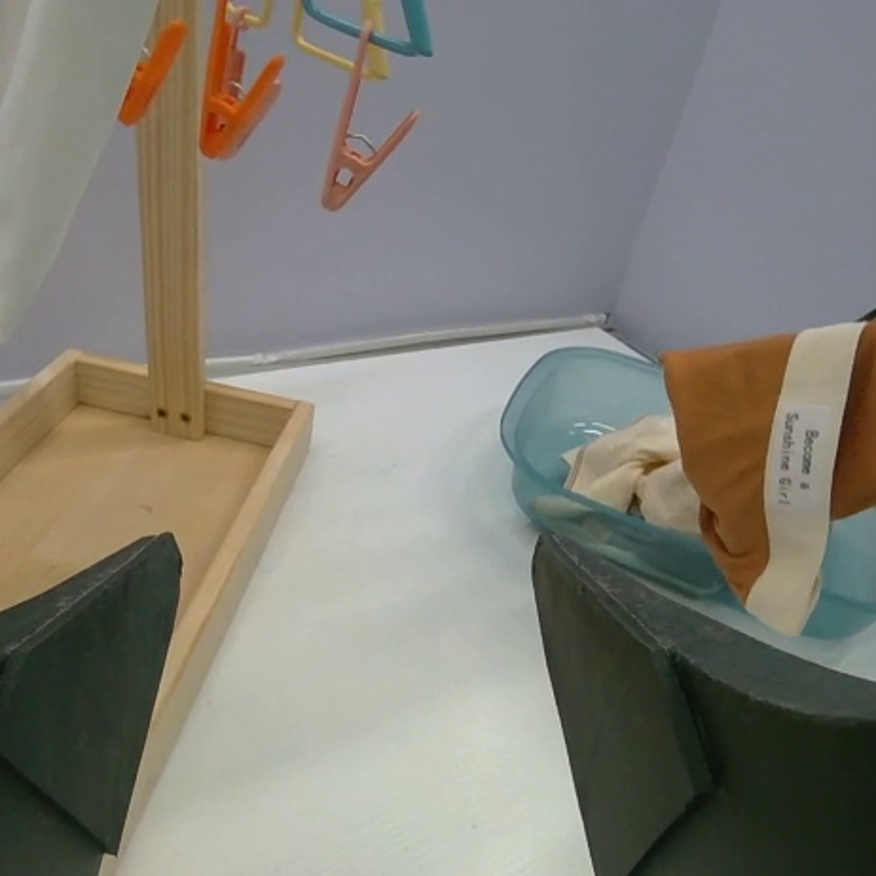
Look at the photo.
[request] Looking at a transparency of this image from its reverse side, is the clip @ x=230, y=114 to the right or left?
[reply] right
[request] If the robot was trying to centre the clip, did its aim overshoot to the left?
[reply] no
